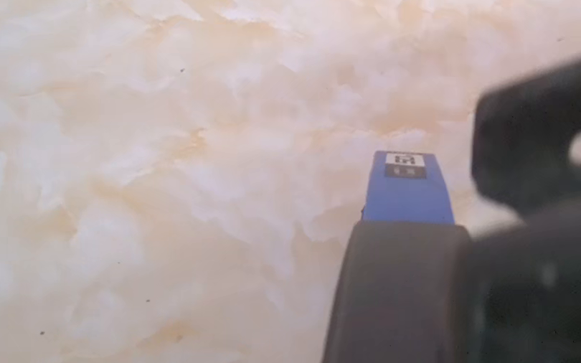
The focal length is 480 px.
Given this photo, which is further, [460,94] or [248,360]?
[460,94]

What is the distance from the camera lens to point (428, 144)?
21.5 centimetres

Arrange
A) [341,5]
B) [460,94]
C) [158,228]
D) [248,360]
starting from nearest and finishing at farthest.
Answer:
1. [248,360]
2. [158,228]
3. [460,94]
4. [341,5]

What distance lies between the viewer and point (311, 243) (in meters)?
0.198

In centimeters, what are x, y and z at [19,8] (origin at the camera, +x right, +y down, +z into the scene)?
(-11.1, -6.8, 24.9)

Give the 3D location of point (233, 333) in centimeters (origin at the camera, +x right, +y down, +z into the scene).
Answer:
(-2.0, 5.4, 18.6)

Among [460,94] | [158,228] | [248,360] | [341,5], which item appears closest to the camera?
[248,360]

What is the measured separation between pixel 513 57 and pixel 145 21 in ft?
0.575

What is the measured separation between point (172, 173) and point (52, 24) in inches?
3.38

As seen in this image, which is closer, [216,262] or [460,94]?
[216,262]

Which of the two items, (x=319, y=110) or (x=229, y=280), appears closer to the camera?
(x=229, y=280)

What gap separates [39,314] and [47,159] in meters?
0.058

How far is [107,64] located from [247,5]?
0.066 metres

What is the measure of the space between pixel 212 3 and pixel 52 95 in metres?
0.078

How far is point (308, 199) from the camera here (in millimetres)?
207

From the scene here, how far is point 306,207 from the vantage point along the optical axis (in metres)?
0.205

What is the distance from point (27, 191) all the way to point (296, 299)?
0.357ft

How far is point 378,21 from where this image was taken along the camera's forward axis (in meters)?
0.244

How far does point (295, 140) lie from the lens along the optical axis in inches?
8.58

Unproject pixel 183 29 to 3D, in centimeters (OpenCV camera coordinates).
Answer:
(-4.4, -6.3, 24.3)

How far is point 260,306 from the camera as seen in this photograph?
189 millimetres

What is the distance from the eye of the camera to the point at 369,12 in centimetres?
24.7

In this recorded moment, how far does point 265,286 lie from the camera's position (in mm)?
192
